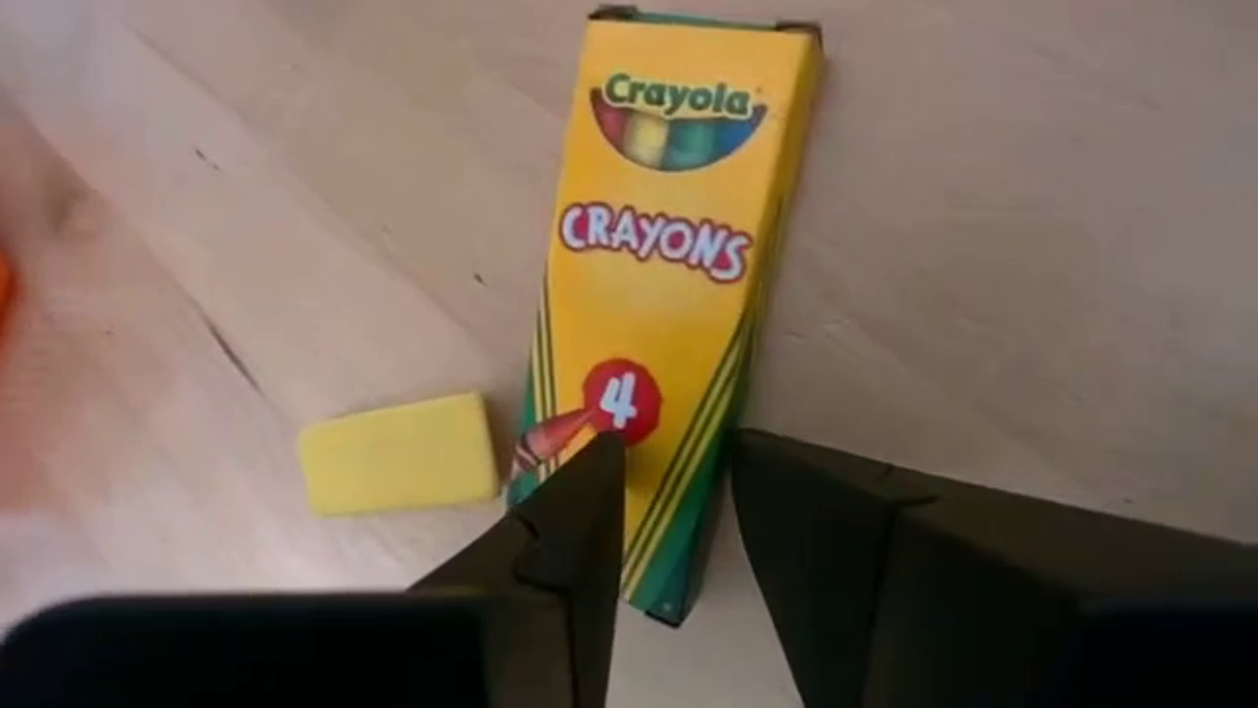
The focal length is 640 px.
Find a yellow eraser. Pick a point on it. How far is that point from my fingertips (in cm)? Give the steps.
Where the fingertips would meet: at (688, 462), depth ≈ 10.9 cm
Yellow eraser: at (390, 459), depth ≈ 13.3 cm
Forward = object depth - fingertip depth = 13.3 - 10.9 = 2.4 cm
Right of the fingertips ≈ -6.0 cm
Down from the fingertips ≈ 0.4 cm
Straight-line distance = √(forward² + right² + down²) = √(2.4² + (-6.0)² + 0.4²) = 6.5 cm
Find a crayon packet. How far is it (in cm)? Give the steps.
Position in the image: (692, 101)
Edges: (542, 282), (756, 328)
Size in the image = √((756 - 542)² + (328 - 282)²) = 219 px
True size ≈ 3.6 cm
Distance from the camera = focal length · true size / size in the image = 640 · 3.6 / 219 = 10.5 cm
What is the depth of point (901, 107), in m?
0.10
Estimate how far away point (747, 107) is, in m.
0.09
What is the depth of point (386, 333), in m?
0.14
